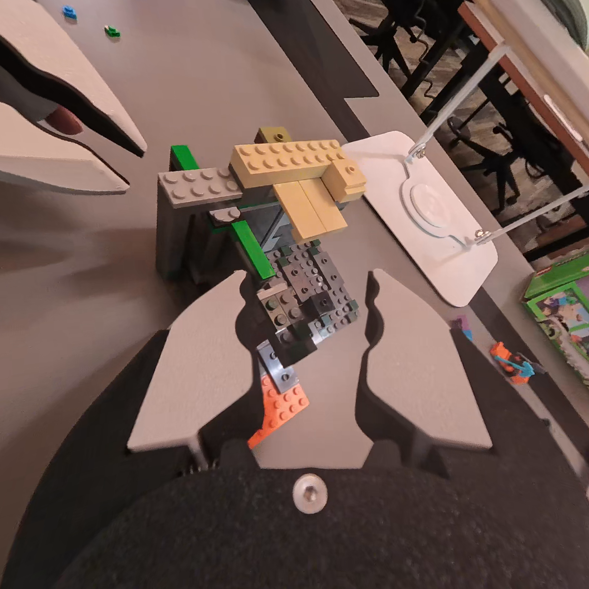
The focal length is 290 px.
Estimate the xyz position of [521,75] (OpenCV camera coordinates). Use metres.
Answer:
(0.858, -0.825, 1.026)

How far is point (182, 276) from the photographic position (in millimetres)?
193

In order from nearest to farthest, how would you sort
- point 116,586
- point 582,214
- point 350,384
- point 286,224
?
point 116,586
point 286,224
point 350,384
point 582,214

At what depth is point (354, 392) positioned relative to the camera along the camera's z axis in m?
0.217

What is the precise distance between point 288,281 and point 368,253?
4.55 inches

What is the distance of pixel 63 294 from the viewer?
16.8 cm

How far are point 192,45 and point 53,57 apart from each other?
0.233m

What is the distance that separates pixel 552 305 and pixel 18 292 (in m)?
0.494

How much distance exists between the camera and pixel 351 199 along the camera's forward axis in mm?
157

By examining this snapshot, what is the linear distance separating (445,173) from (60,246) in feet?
1.495

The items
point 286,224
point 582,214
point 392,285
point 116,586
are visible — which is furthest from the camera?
point 582,214

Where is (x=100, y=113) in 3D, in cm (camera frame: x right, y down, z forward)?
(-8.0, -7.6, 12.4)

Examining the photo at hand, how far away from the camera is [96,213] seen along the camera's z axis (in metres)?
0.191

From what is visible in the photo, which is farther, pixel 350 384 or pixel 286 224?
pixel 350 384

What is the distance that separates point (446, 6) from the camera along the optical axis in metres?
1.305

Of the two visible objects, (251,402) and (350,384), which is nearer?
(251,402)

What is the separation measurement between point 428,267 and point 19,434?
0.331m

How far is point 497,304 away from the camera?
341 mm

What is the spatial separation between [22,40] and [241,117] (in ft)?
0.631

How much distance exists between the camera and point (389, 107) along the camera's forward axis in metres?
0.415

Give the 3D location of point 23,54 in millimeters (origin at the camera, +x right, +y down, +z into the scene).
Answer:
(-97, -86, 109)

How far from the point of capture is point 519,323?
34.6 cm
